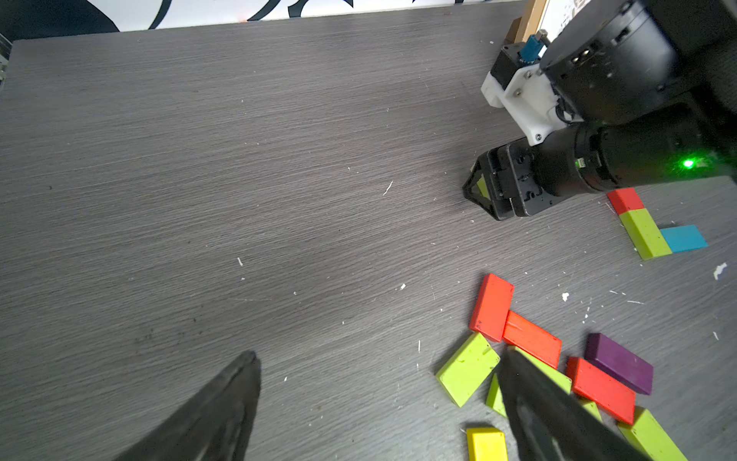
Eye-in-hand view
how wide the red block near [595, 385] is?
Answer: 2.9 centimeters
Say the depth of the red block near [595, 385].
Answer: 25.0 centimeters
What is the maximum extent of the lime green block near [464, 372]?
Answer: 5.9 centimeters
